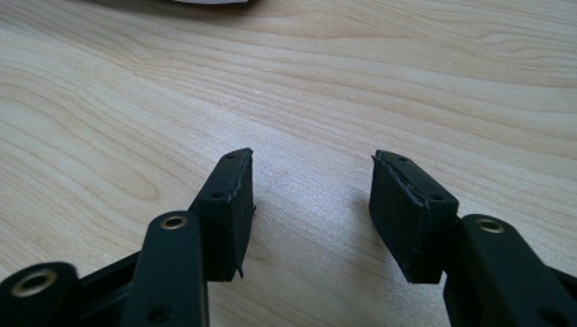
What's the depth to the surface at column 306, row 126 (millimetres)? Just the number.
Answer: 128
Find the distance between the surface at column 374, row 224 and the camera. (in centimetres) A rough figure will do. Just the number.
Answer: 10
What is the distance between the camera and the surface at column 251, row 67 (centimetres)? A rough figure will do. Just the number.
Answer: 15
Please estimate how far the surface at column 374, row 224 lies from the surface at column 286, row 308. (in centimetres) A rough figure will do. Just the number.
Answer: 4
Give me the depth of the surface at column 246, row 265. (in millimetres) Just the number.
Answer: 100
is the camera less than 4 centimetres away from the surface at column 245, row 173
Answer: no
